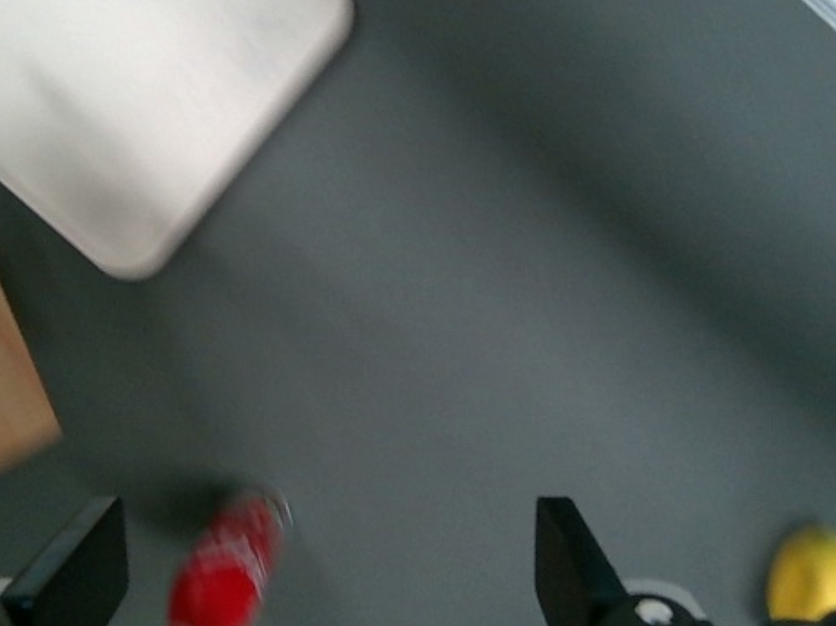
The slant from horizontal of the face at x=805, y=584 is 80°.
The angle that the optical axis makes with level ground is 82°.
